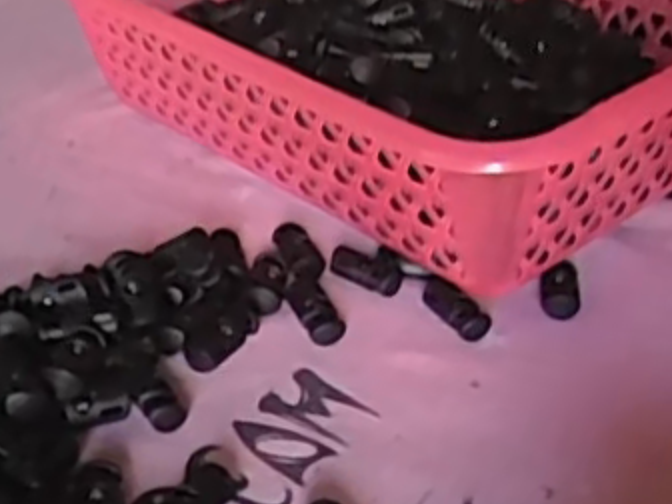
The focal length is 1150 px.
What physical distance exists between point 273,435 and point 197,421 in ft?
0.08

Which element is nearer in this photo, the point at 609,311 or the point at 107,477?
the point at 107,477

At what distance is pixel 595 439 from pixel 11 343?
18.3 cm

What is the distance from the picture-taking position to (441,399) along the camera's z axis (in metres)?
0.37

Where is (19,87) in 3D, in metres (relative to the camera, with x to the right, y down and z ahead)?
(-0.151, -0.079, 0.553)

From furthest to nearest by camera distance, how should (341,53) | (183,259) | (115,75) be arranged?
(115,75) > (341,53) > (183,259)

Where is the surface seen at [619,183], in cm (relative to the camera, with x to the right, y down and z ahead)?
(10.1, -2.4, 40.4)

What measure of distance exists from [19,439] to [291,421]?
0.268ft

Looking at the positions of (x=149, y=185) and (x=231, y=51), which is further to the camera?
(x=149, y=185)

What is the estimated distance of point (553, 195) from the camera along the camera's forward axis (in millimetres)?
375

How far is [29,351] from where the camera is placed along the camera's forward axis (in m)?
0.36

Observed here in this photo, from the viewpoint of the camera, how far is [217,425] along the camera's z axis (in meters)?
0.36

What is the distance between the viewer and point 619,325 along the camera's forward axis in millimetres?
410

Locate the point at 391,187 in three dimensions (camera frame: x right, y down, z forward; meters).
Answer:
(0.019, -0.022, 0.390)

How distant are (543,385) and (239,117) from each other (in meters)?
0.16

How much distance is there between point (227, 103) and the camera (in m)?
0.45

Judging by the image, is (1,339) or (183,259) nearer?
(1,339)

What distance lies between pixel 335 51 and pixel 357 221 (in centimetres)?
7.2

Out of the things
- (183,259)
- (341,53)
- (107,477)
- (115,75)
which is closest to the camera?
(107,477)

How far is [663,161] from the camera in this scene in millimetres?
418

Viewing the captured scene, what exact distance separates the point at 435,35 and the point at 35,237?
6.94 inches

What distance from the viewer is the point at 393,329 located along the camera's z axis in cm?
40.2

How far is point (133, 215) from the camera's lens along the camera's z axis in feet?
1.52
